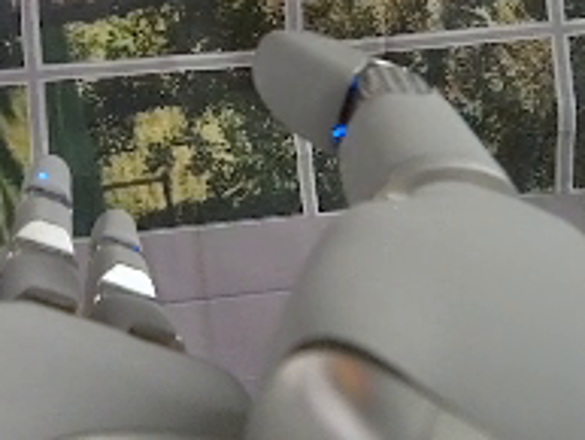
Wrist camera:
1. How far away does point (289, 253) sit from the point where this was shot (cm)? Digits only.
52.2
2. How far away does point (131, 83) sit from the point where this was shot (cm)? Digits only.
48.8
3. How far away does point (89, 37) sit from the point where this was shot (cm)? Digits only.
47.9
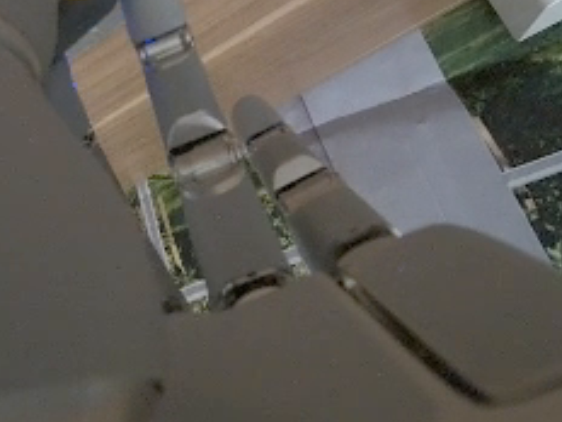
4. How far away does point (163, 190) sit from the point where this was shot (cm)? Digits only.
50.8
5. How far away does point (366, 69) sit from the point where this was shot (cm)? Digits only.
51.1
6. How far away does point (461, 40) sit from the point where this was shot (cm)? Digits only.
50.5
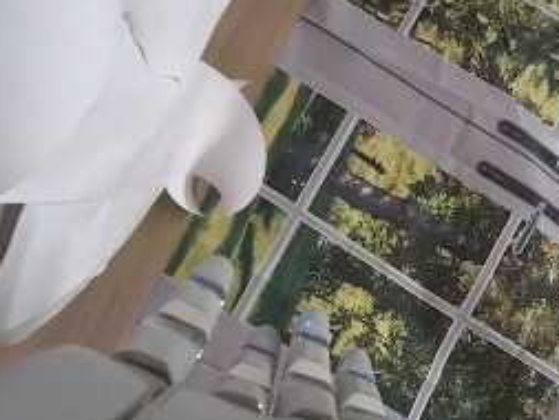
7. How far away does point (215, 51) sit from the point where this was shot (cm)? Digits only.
38.7
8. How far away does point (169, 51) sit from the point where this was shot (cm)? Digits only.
28.8
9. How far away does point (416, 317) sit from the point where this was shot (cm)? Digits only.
48.7
